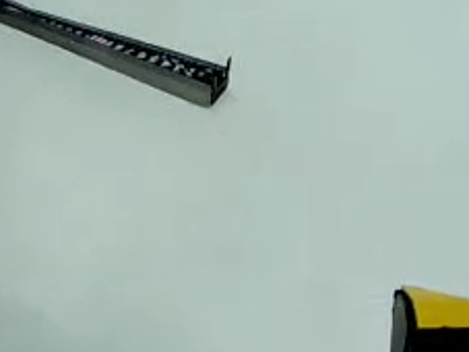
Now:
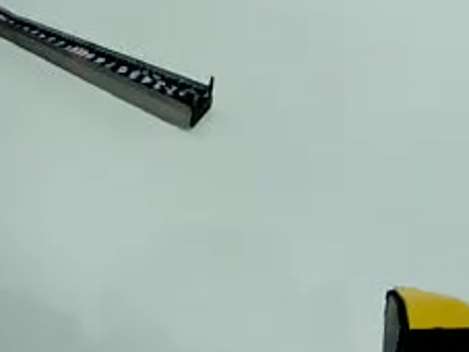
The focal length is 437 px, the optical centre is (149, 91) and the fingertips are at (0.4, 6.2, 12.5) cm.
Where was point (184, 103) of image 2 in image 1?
[204, 82]
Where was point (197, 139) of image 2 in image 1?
[216, 117]
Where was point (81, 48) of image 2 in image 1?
[99, 37]
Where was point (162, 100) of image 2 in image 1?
[181, 81]
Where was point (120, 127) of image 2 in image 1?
[137, 111]
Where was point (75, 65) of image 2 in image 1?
[94, 52]
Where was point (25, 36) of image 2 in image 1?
[42, 27]
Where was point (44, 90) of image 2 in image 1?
[60, 77]
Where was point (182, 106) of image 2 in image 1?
[202, 85]
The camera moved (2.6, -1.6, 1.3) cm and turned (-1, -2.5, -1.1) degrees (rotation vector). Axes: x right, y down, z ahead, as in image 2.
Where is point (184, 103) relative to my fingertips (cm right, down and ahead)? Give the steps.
In image 1: (204, 82)
Lens distortion: small
With the camera's turn undone = (204, 82) rotated by (1, 2.5, 1.1) degrees = (224, 76)
Disparity in x = 224 - 184 = 40 px
Pixels from centre = 224 - 149 = 75 px
Depth = (focal length × move right - pixels from centre × move ahead) / disparity = (437 × 2.6 - 75 × 1.3) / 40 = (1136.2 - 97.5) / 40 = 1038.7 / 40 = 26.0 cm
Right of the camera = (x - centre x) × depth / focal length = (184 - 149) × 26.0 / 437 = 2.1 cm
Down from the camera = (y - centre y) × depth / focal length = (103 - 91) × 26.0 / 437 = 0.7 cm
From the fingertips = (right, down, depth) - fingertips = (2.1, 0.7, 26.0) - (0.4, 6.2, 12.5) = (1.7, -5.5, 13.5) cm
Would the fingertips close on that exact spot? no
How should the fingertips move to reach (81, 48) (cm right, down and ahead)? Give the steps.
In image 1: (99, 37)
Lens distortion: small
With the camera's turn undone = (99, 37) rotated by (1, 2.5, 1.1) degrees = (119, 29)
Disparity in x = 119 - 81 = 38 px
Pixels from centre = 119 - 149 = -30 px
Depth = (focal length × move right - pixels from centre × move ahead) / disparity = (437 × 2.6 - (-30) × 1.3) / 38 = (1136.2 - (-39)) / 38 = 1175.2 / 38 = 30.9 cm
Right of the camera = (x - centre x) × depth / focal length = (81 - 149) × 30.9 / 437 = -4.8 cm
Down from the camera = (y - centre y) × depth / focal length = (48 - 91) × 30.9 / 437 = -3.0 cm
From the fingertips = (right, down, depth) - fingertips = (-4.8, -3.0, 30.9) - (0.4, 6.2, 12.5) = (-5.2, -9.2, 18.4) cm
Would the fingertips close on that exact spot? no
